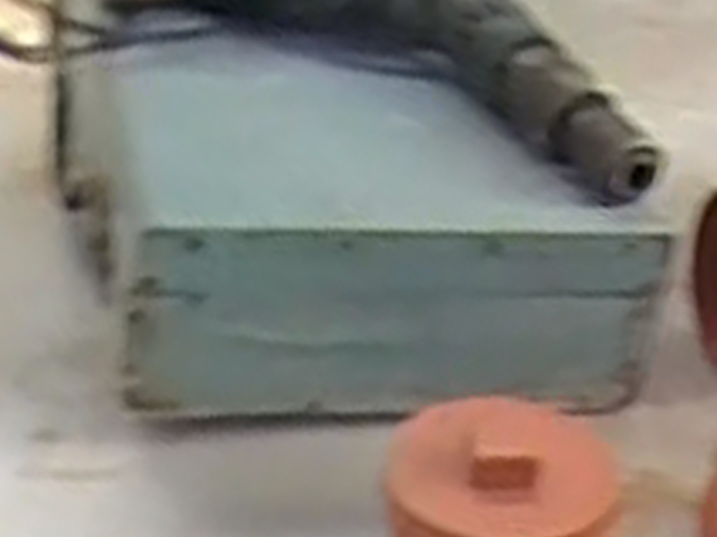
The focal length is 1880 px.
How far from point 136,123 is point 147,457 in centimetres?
19.1

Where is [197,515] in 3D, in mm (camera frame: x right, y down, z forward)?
(-81, 124, 952)

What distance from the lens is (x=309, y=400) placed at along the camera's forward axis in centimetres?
100.6

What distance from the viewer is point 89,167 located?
1.095m

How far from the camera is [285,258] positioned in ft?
3.111

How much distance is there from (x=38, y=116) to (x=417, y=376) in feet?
1.199

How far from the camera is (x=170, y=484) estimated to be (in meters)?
0.961

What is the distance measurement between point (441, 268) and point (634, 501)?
0.506 ft

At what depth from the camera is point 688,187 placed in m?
1.232

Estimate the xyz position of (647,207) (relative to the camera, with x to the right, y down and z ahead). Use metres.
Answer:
(0.155, -0.033, 1.005)

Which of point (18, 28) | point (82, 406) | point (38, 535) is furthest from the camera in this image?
point (18, 28)

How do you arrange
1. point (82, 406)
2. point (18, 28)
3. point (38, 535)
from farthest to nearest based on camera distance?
1. point (18, 28)
2. point (82, 406)
3. point (38, 535)

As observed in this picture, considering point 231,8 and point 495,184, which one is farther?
point 231,8

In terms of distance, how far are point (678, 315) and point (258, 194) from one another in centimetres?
26.0

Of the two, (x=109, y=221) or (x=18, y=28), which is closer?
(x=109, y=221)

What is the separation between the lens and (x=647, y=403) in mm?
1042

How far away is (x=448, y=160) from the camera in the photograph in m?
1.031

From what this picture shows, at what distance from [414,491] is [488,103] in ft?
0.953

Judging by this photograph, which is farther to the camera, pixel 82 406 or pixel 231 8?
pixel 231 8

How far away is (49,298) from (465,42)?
0.939ft

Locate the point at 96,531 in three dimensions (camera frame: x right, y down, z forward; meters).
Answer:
(-0.129, 0.130, 0.935)

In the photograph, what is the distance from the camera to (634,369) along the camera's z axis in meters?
1.028

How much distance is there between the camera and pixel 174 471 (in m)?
0.971
